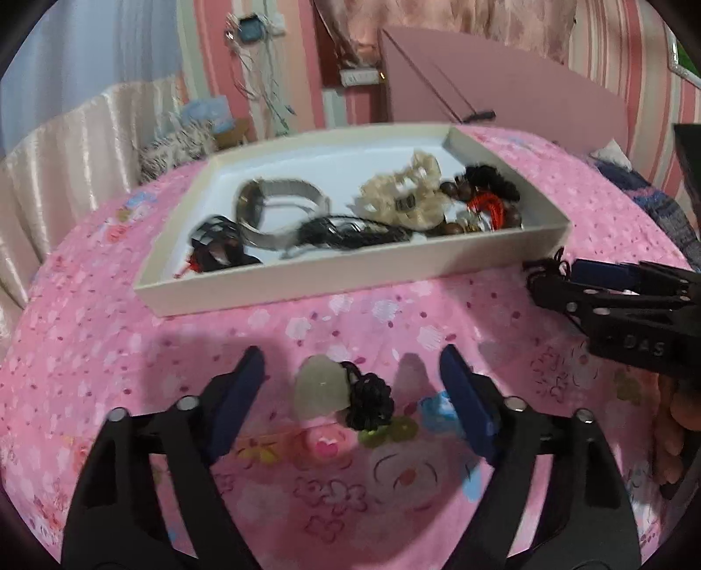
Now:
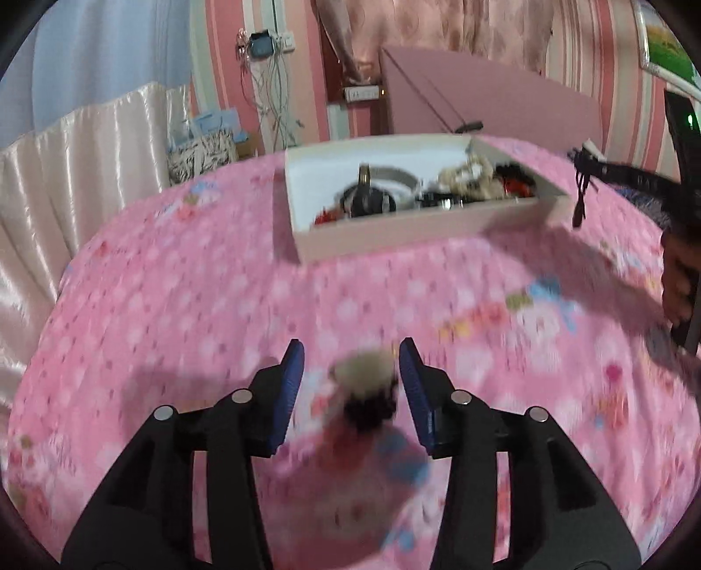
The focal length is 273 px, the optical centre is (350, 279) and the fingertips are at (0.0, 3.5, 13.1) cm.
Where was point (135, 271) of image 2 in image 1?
[65, 297]
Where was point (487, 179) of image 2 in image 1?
[430, 192]
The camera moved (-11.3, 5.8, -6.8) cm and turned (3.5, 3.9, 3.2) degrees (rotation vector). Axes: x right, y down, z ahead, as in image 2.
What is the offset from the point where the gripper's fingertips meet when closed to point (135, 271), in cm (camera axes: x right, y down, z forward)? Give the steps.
In image 1: (65, 297)
Lens distortion: too large to triangulate
Depth by eye ~ 22.1 cm
Right of the camera ~ -22.8 cm
Down from the camera ~ -0.8 cm
From the fingertips = (right, down, depth) - fingertips = (-22.8, -0.8, 22.1) - (0.0, 3.5, 13.1) = (-22.8, -4.3, 9.0) cm
Would closing now pinch that exact spot? no
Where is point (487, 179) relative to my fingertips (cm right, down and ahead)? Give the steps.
In image 1: (430, 192)
Lens distortion: too large to triangulate
Depth by eye ~ 26.6 cm
Right of the camera ~ 15.6 cm
Down from the camera ~ -11.4 cm
From the fingertips = (right, down, depth) - fingertips = (15.6, -11.4, 26.6) - (0.0, 3.5, 13.1) = (15.6, -14.9, 13.5) cm
Would closing now pinch that exact spot? no
